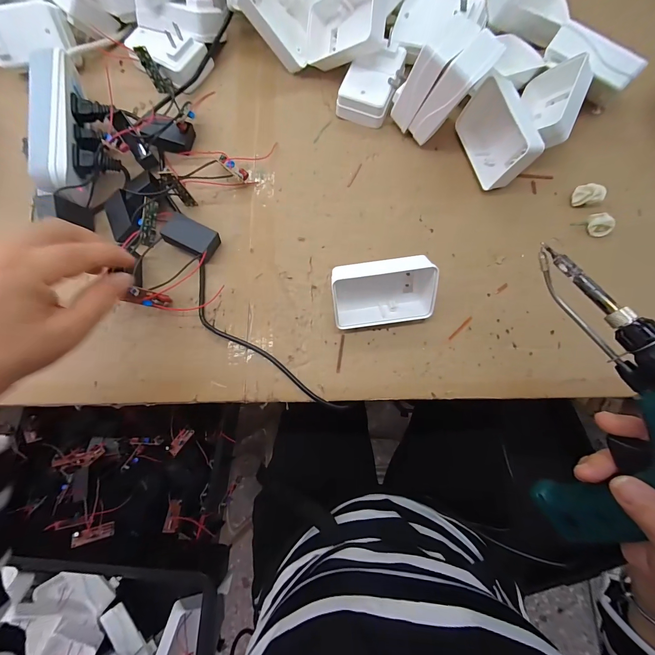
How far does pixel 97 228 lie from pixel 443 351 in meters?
0.389

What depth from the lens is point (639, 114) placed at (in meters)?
0.337

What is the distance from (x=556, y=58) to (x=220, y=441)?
0.625 m

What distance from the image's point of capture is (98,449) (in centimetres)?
51.6

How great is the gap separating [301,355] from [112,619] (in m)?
0.438

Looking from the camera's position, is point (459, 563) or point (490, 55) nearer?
point (490, 55)

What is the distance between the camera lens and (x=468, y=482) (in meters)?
0.480

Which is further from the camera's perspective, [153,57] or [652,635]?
[153,57]

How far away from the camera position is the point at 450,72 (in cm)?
26.0

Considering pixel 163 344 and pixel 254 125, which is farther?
pixel 254 125

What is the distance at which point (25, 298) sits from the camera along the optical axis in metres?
0.171

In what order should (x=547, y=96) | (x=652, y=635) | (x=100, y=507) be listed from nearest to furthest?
1. (x=652, y=635)
2. (x=547, y=96)
3. (x=100, y=507)

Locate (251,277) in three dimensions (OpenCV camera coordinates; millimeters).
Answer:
(-78, -51, 317)

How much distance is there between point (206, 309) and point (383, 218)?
205 mm

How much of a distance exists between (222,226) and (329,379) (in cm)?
19.9

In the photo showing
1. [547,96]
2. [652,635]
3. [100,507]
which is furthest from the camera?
[100,507]

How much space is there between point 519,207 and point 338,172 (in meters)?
0.193

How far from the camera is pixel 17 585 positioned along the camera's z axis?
15.08 inches

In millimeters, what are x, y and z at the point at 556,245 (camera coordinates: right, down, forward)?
(231, -83, 313)

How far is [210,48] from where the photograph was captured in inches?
14.27

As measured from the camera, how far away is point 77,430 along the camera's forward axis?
0.517 meters

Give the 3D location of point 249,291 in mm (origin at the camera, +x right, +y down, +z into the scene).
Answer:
(-79, -37, 314)

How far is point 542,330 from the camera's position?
0.293 m
